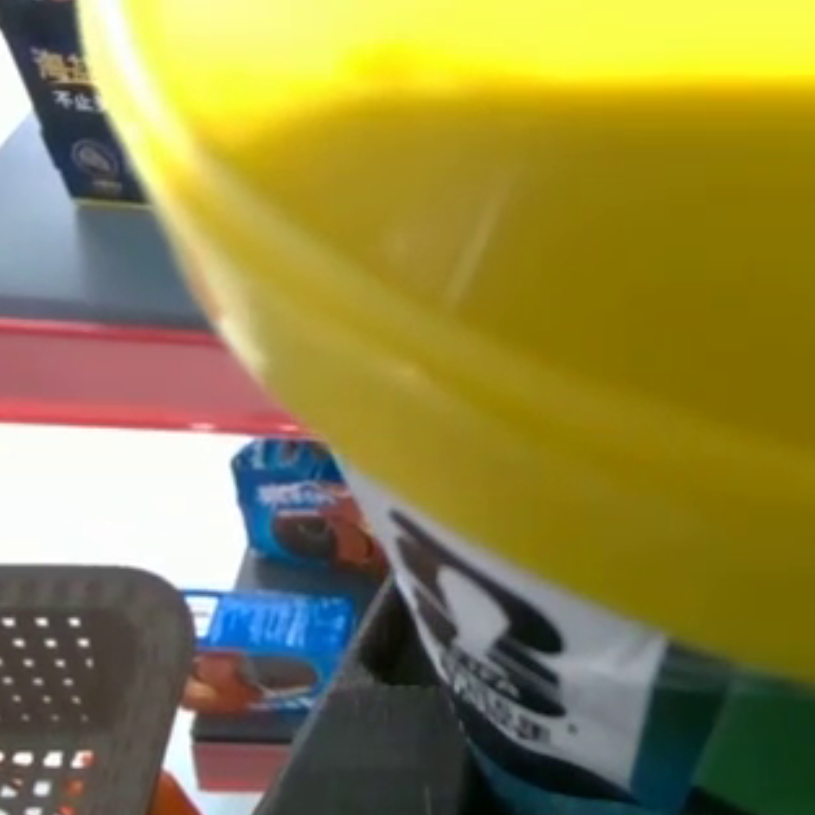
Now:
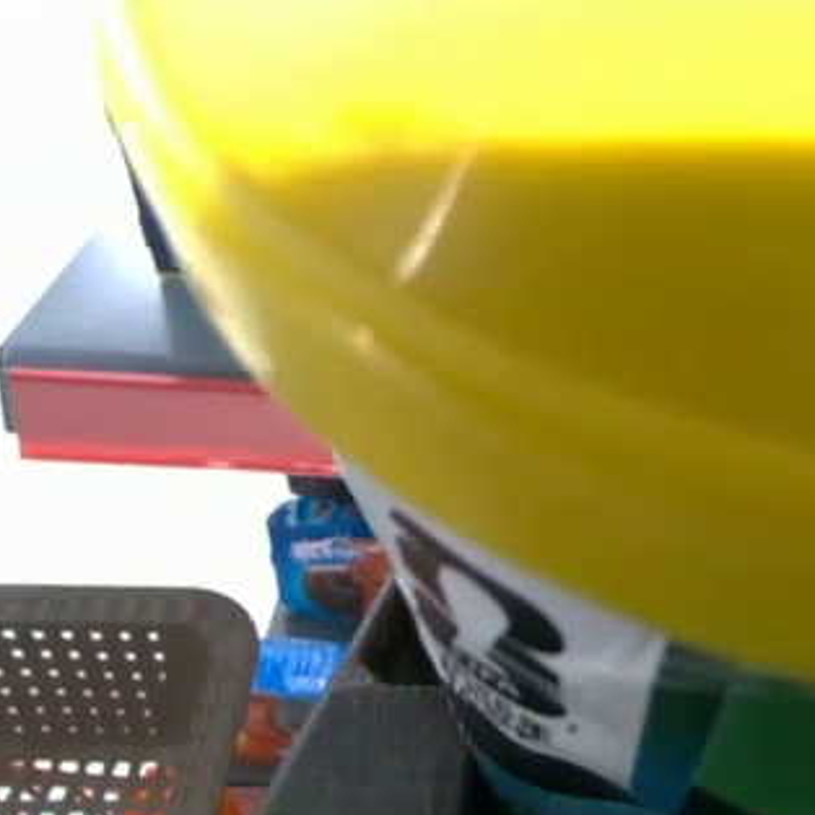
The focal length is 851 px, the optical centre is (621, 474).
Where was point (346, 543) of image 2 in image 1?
[316, 488]
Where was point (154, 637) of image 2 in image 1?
[76, 622]
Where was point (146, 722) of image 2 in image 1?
[76, 710]
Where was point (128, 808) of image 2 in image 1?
[61, 798]
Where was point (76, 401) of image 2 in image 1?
out of view
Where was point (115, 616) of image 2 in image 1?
[29, 600]
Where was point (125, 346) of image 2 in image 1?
[35, 288]
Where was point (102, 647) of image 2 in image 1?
[17, 634]
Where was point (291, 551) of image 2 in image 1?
[258, 495]
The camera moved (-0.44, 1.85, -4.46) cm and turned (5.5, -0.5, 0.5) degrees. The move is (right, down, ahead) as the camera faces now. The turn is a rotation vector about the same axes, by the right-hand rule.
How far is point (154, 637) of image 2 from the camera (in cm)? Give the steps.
Same point in image 1: (76, 622)
Lens distortion: small
Without the rotation = (76, 622) rotated by (-5.5, 0.5, -0.5) degrees = (76, 712)
Parallax in x = 76 - 154 = -78 px
Pixels from centre = 76 - 621 = -545 px
Depth = (focal length * move right - pixels from centre * move ahead) / parallax = (851 * (-0.44) - (-545) * (-4.46)) / (-78) = (-374.44 - 2430.7) / (-78) = -2805.14 / (-78) = 36.0 cm
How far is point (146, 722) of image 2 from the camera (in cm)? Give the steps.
Same point in image 1: (76, 710)
Lens distortion: too large to triangulate
Estimated depth ≈ 37.4 cm
